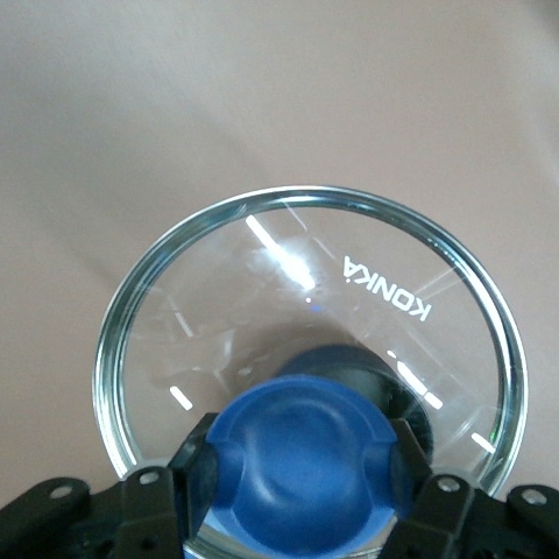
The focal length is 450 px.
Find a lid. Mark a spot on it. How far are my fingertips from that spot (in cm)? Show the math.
Where the fingertips would meet: pixel (306, 455), depth ≈ 16.4 cm
Lid: pixel (277, 274), depth ≈ 21.0 cm
Ahead = object depth - fingertip depth = 21.0 - 16.4 = 4.6 cm
Right of the fingertips ≈ -1.6 cm
Down from the fingertips ≈ -6.7 cm
Straight-line distance = sqrt(ahead^2 + right^2 + down^2) = sqrt(4.6^2 + (-1.6)^2 + (-6.7)^2) = 8.3 cm
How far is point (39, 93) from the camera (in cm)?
41.2
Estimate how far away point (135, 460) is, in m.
0.188
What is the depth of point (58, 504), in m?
0.100
